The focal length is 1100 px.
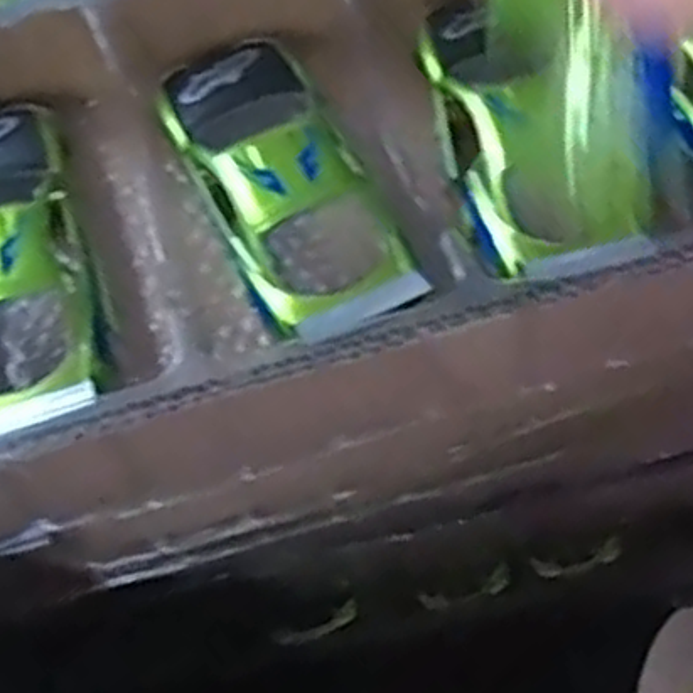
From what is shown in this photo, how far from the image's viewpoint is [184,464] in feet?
1.06

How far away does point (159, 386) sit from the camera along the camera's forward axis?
11.74 inches

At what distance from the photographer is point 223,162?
34.7 centimetres

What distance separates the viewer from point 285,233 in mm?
371

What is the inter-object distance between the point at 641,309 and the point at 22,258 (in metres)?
0.18

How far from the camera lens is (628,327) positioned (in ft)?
1.08

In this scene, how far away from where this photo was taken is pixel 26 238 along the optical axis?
33.3 centimetres

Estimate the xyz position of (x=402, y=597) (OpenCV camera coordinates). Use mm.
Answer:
(30, 134, 585)

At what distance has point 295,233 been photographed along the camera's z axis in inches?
14.62

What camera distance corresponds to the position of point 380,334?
30.4 centimetres

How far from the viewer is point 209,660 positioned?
53.1 centimetres

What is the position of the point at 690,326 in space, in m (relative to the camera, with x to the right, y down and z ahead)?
(0.107, -0.006, 0.338)

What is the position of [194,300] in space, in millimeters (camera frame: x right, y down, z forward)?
(-49, -15, 363)

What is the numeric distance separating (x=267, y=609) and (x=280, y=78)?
0.980 ft
